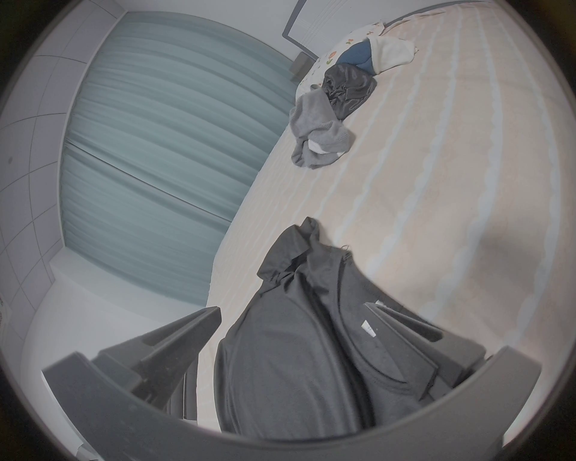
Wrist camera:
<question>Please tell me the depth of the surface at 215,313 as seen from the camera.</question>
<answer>The depth is 82 mm.</answer>
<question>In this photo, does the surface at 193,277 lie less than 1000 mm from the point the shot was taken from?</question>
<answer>no</answer>
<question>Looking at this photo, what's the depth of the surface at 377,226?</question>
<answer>Around 175 mm.</answer>
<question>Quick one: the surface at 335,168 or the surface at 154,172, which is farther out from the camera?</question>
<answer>the surface at 154,172</answer>
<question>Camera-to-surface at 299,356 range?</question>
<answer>Around 184 mm.</answer>
